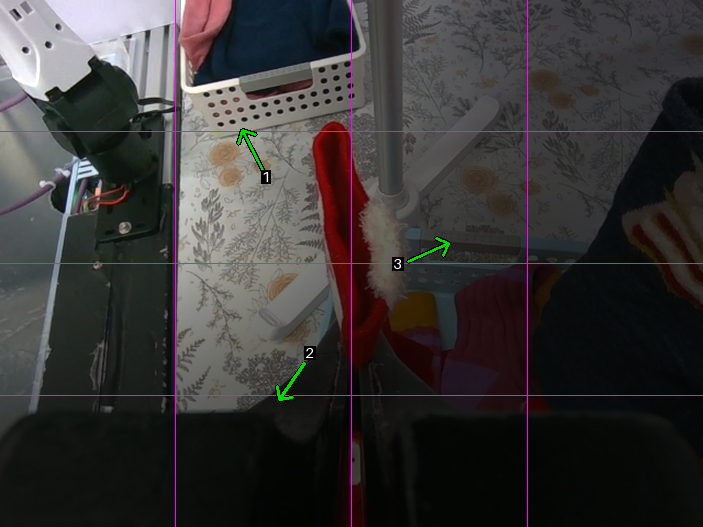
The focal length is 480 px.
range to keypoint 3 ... 38.5cm
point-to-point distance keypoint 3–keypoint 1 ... 33.0cm
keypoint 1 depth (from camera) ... 58.9cm
